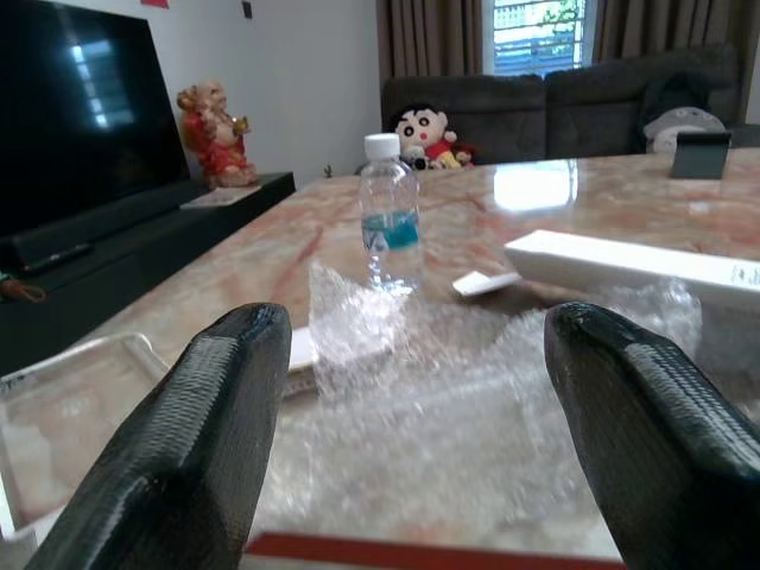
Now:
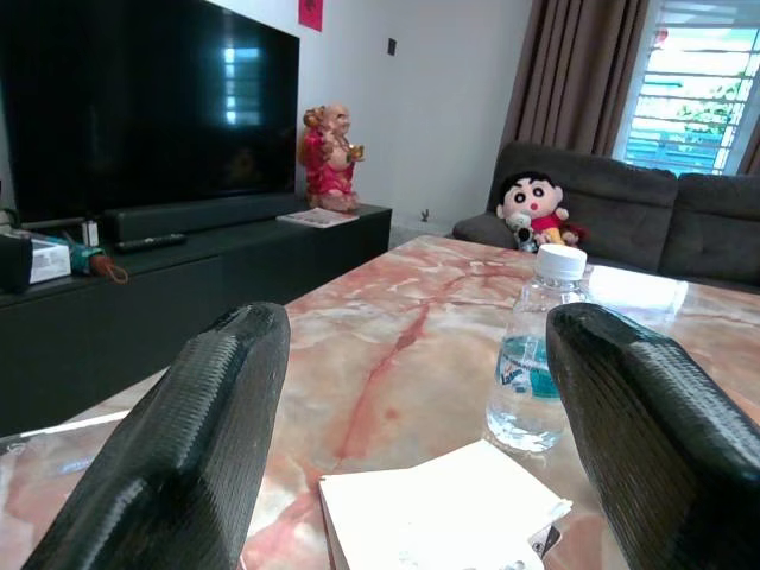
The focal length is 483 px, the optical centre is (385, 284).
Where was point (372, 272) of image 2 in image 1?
[272, 217]
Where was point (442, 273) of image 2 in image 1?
[333, 204]
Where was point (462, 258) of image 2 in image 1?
[351, 188]
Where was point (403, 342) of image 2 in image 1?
[303, 257]
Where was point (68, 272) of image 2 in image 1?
out of view
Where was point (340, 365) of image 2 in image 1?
[251, 283]
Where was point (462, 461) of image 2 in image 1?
hidden
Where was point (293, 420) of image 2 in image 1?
hidden
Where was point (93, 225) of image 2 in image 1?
out of view
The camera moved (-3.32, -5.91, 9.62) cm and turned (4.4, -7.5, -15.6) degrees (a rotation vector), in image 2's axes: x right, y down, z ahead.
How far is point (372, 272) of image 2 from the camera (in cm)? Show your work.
In image 1: (272, 217)
Lens distortion: small
Corrected for the turn = (272, 217) rotated by (-4.4, 7.5, 15.6) degrees = (354, 236)
Shift in y = 236 - 272 = -36 px
Pixels from centre = 236 - 284 = -48 px
Depth = (focal length · move down - pixels from centre · move ahead) / shift = (483 · (-5.91) - (-48) · 9.62) / (-36) = (-2854.53 - (-461.76)) / (-36) = -2392.77 / (-36) = 66.5 cm
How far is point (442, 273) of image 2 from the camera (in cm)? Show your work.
In image 1: (333, 204)
Lens distortion: small
Corrected for the turn = (333, 204) rotated by (-4.4, 7.5, 15.6) degrees = (414, 239)
Shift in y = 239 - 273 = -34 px
Pixels from centre = 239 - 284 = -45 px
Depth = (focal length · move down - pixels from centre · move ahead) / shift = (483 · (-5.91) - (-45) · 9.62) / (-34) = (-2854.53 - (-432.9)) / (-34) = -2421.63 / (-34) = 71.2 cm
